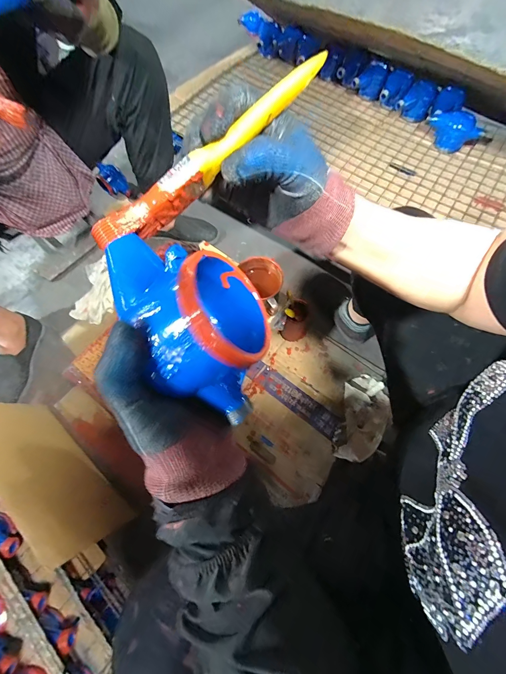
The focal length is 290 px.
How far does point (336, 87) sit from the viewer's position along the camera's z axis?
102.2 centimetres

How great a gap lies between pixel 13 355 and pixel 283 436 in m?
0.75

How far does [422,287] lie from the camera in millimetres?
316

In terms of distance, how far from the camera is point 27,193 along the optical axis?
0.69 meters

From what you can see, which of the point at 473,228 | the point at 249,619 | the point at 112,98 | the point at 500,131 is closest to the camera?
the point at 249,619

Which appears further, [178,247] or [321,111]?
[321,111]

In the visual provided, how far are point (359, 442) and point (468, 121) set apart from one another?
0.95 metres

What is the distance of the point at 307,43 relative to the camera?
105.9 cm

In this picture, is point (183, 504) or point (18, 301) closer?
point (183, 504)

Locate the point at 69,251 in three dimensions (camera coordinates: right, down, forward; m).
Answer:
(-0.613, -0.285, 0.963)

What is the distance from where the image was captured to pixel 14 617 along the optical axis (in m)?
0.37

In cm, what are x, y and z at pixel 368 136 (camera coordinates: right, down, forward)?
(37.8, -65.9, 94.8)

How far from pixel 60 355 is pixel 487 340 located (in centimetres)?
100.4

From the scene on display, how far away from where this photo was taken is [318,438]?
719mm

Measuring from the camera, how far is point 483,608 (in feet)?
0.50

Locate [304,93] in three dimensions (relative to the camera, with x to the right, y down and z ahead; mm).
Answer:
(178, -848, 1008)

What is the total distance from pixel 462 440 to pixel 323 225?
0.21 meters

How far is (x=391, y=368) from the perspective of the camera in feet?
1.56

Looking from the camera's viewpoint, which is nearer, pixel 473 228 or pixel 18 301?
pixel 473 228

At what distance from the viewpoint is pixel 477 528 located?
177 millimetres

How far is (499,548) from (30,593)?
57.5 centimetres

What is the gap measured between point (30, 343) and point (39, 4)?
730 mm

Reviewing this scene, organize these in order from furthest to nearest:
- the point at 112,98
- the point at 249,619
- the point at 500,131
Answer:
1. the point at 500,131
2. the point at 112,98
3. the point at 249,619
